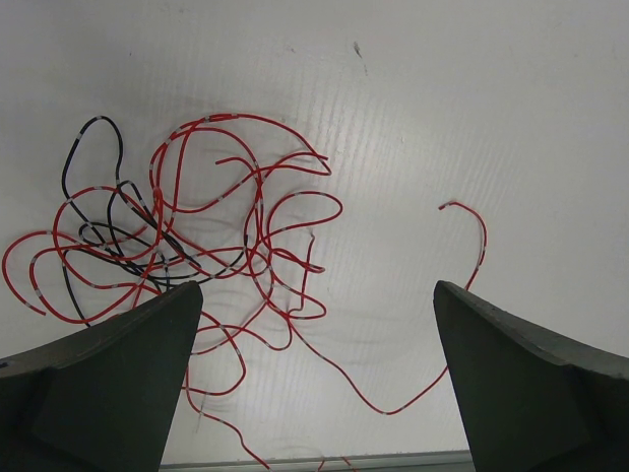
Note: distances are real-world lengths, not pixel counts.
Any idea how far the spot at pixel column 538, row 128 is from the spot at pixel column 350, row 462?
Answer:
27.6 centimetres.
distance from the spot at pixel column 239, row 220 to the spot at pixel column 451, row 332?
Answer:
12.9 centimetres.
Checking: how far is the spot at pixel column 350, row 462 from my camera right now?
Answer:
30.7 centimetres.
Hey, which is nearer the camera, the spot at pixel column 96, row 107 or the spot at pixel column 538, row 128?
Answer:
The spot at pixel column 96, row 107.
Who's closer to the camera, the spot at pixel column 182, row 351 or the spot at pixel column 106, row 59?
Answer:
The spot at pixel column 182, row 351.
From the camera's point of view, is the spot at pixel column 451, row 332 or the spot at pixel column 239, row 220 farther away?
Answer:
The spot at pixel column 239, row 220.
